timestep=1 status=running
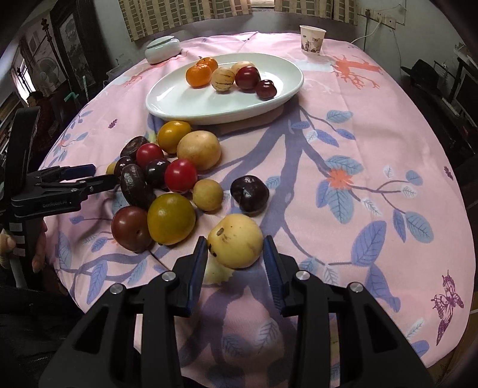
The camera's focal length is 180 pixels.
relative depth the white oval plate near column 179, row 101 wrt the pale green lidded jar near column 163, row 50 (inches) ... -7.1
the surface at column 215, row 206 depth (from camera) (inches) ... 6.0
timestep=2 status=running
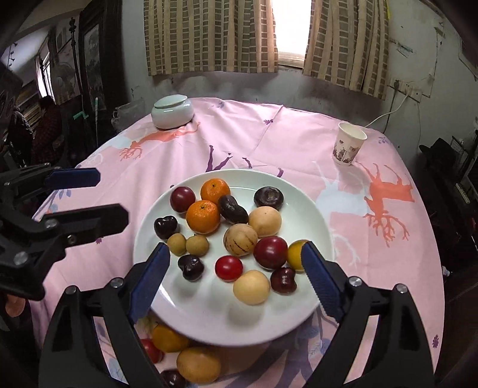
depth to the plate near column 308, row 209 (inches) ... 9.9
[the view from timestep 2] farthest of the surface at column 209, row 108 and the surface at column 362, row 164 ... surface at column 209, row 108
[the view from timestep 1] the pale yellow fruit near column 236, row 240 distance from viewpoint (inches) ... 4.3
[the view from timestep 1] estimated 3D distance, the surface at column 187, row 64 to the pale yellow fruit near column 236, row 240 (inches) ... 14.7
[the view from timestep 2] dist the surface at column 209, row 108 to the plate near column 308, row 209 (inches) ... 20.5
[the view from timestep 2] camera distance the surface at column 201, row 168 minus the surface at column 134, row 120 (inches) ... -24.0
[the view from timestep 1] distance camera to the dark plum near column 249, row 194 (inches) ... 5.6
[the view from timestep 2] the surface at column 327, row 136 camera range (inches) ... 17.8
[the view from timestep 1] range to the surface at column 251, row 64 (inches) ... 10.2
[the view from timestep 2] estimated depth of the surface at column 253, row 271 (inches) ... 7.2
